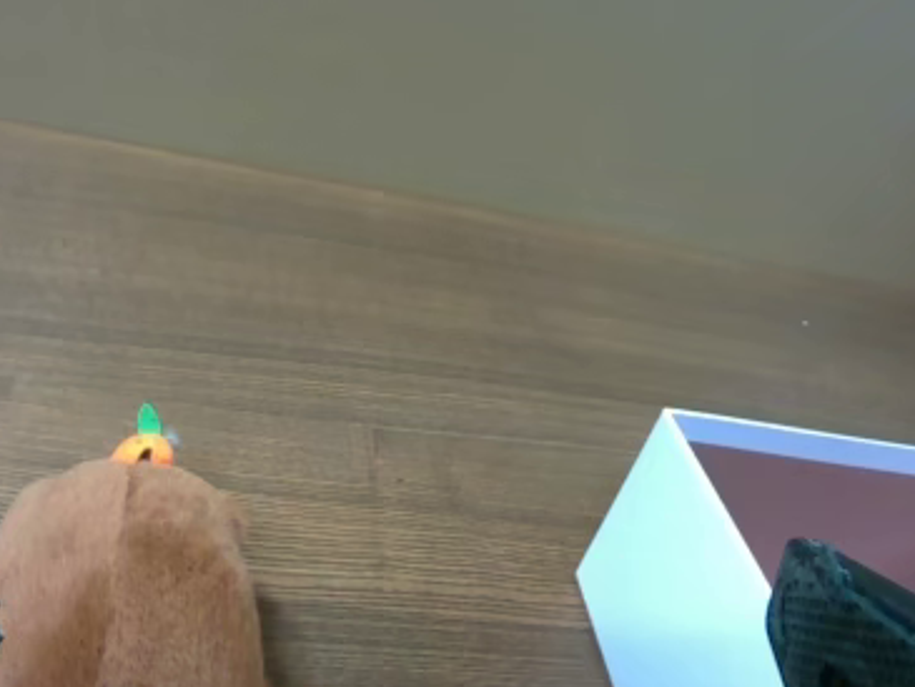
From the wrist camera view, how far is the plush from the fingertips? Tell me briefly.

The straight-line distance between the gripper tips and the plush is 11.4 centimeters.

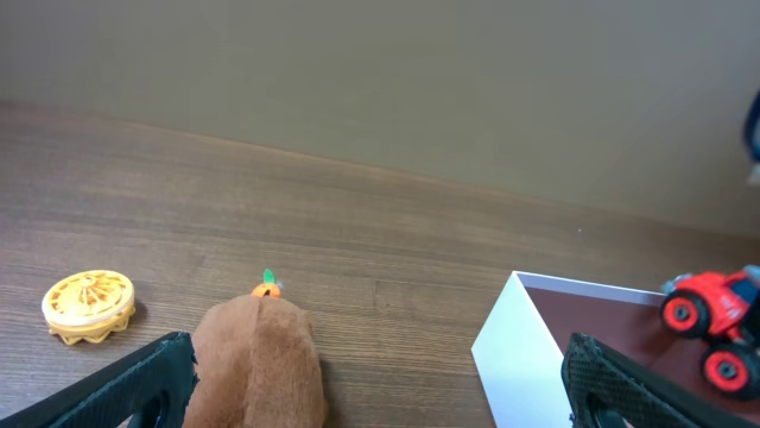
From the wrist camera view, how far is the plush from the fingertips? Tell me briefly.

The straight-line distance between the gripper tips and the plush is 11.7 centimeters.

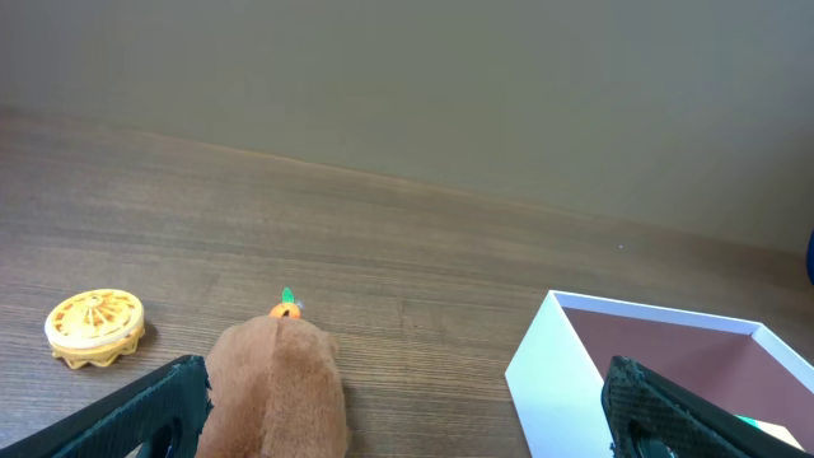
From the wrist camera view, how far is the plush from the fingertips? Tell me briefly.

The straight-line distance between the gripper tips and the plush is 11.6 centimeters.

